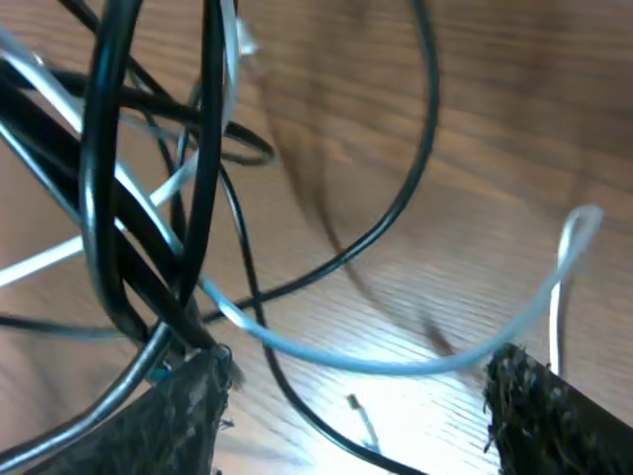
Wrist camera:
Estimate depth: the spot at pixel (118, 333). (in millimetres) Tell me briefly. Depth: 344 mm.
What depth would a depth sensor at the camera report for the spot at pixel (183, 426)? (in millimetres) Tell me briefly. Maybe 87 mm.
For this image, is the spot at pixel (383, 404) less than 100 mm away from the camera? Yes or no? No
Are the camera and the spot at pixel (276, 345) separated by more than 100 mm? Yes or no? Yes
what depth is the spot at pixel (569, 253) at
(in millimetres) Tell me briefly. The depth is 201 mm.
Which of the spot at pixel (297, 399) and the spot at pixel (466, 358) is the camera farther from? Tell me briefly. The spot at pixel (297, 399).
